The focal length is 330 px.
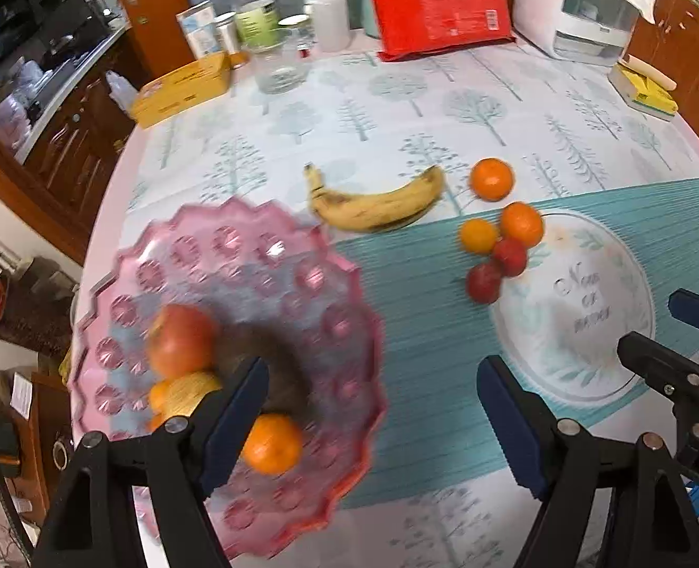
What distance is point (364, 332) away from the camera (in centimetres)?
20.0

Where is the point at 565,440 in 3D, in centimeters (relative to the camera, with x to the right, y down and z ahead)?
(5.5, 4.1, 6.3)

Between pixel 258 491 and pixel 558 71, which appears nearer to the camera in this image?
pixel 258 491

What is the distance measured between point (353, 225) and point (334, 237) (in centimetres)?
2.8

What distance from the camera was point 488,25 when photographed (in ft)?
1.323

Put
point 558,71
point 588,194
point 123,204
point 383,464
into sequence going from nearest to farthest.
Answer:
point 383,464
point 588,194
point 123,204
point 558,71

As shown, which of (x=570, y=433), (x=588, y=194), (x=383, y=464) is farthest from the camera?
(x=588, y=194)

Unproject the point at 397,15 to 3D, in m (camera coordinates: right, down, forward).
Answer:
(0.066, -0.411, 0.367)

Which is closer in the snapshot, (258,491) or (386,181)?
(258,491)

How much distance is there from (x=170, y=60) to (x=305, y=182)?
542 millimetres

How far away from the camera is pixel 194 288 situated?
0.909ft

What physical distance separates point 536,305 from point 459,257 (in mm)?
85

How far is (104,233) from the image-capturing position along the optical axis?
1.186 feet

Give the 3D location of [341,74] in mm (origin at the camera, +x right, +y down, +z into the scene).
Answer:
(-17, -329, 434)

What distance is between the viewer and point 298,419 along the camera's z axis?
22.2 centimetres

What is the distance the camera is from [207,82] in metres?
0.427

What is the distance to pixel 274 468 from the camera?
0.594 feet

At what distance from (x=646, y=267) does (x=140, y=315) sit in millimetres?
536

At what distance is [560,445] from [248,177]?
380 mm

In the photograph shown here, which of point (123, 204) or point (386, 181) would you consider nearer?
point (386, 181)

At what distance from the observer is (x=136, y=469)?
60 millimetres

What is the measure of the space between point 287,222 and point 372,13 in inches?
19.49

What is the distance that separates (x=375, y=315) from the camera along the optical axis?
0.198 meters
